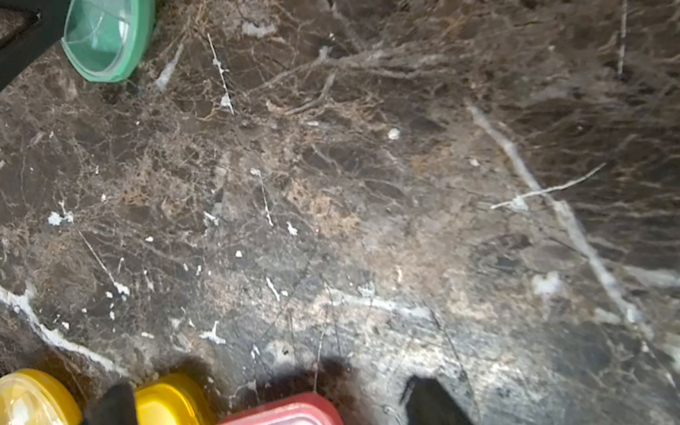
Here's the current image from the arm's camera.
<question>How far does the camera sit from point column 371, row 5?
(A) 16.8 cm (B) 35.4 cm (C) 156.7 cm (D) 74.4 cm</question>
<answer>A</answer>
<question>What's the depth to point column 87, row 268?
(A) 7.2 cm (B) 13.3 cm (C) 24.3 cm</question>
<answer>C</answer>
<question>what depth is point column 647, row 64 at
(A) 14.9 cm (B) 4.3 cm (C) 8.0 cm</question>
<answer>A</answer>
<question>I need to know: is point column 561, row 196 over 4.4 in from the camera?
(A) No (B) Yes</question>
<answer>B</answer>
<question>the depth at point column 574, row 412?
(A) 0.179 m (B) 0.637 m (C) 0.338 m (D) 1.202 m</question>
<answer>A</answer>
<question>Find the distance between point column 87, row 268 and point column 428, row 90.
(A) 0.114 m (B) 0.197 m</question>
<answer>B</answer>
